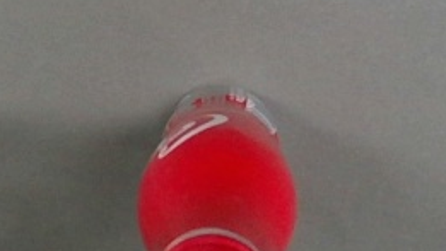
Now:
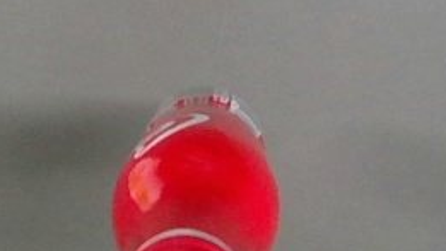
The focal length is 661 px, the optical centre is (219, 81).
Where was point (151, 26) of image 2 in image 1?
[158, 47]
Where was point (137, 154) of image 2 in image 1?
moved
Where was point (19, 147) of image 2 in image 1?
out of view
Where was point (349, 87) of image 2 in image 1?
out of view
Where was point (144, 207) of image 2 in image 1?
moved
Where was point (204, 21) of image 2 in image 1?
[240, 39]
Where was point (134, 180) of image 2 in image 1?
moved
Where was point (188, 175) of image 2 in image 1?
moved
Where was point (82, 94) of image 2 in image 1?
[50, 153]
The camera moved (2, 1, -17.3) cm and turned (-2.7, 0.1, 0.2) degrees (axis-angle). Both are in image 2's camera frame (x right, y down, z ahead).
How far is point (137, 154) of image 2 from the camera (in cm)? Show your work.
Match in image 1: it moved, so can't triangulate
Depth by eye ≈ 19.2 cm
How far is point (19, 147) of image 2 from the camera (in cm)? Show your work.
Match in image 1: out of view, so can't triangulate
Depth by eye ≈ 49.3 cm
